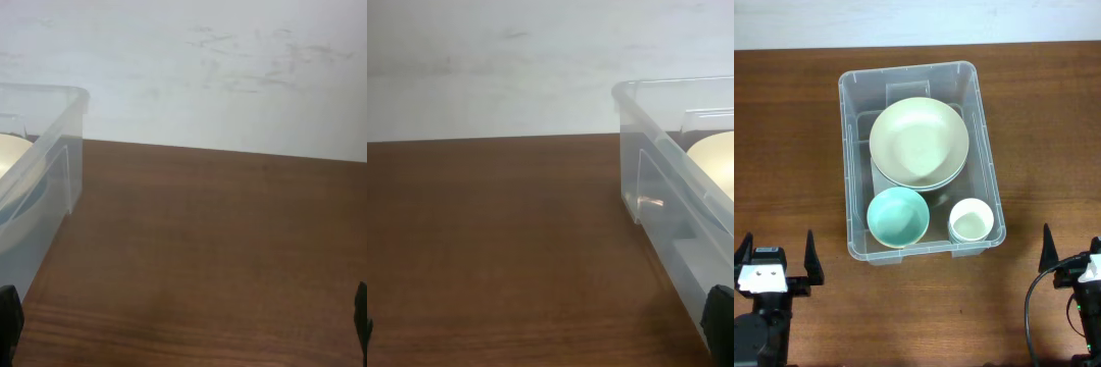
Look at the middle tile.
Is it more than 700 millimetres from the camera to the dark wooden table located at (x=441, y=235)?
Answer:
no
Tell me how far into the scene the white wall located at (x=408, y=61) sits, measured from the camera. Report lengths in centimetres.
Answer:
about 55.4 centimetres
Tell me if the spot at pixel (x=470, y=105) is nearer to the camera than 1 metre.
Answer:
yes
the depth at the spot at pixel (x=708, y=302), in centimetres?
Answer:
about 9.6 centimetres
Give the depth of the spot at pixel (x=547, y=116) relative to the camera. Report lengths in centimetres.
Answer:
about 60.9 centimetres
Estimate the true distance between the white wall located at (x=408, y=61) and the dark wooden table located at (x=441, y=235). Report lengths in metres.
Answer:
about 0.319 metres
